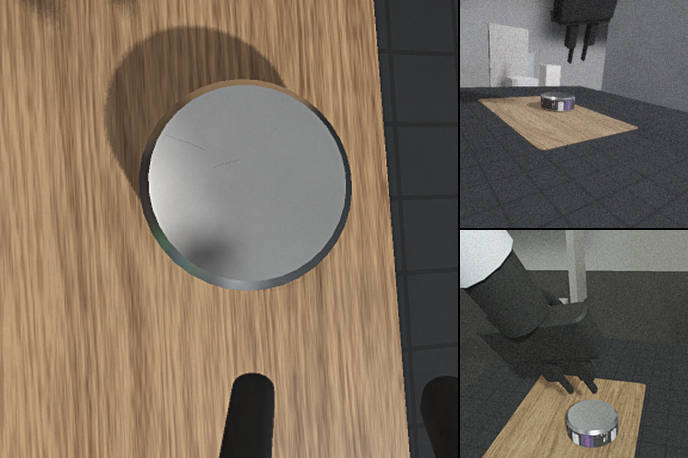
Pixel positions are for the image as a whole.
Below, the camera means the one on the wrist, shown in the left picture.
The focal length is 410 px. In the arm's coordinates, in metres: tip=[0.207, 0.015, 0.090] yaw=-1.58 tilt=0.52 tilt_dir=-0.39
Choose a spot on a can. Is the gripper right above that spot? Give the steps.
Can: at (245, 185)
Going straight down, the gripper lands at: (262, 307)
Gap right in the picture ≈ -0.012 m
Gap up in the picture ≈ 0.051 m
Picture right, in the arm's axes = (cos(yaw), sin(yaw)) = (cos(-1.58), sin(-1.58)) = (-0.009, -1.000)
Picture up, in the arm's axes = (-sin(yaw), cos(yaw)) = (1.000, -0.009)
Move = gap right × picture right + gap up × picture up = -0.012 × (-0.009, -1.000) + 0.051 × (1.000, -0.009) = (0.051, 0.012) m
Goal = tip + move = (0.207, 0.015) + (0.051, 0.012) = (0.258, 0.027) m
Distance to move = √(0.051² + 0.012²) = 0.052 m
Lined up (within 0.02 m)? 0.052 ≥ 0.02, so no
